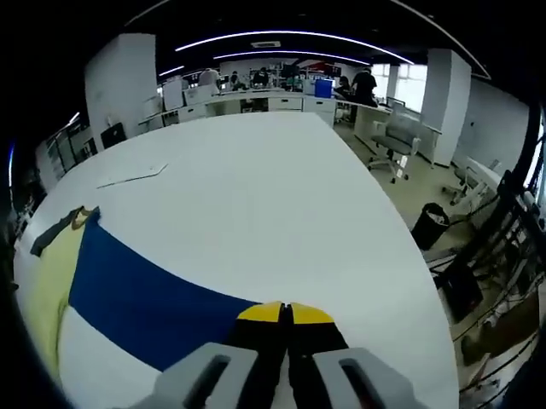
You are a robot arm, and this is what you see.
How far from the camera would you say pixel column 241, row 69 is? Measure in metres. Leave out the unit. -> 4.135
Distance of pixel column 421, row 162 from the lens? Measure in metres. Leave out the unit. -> 2.446
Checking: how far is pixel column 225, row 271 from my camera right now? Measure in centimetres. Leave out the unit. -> 16.0
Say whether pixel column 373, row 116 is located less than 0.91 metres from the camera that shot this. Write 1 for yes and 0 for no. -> 0
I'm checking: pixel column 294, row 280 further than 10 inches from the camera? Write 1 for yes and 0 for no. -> 0
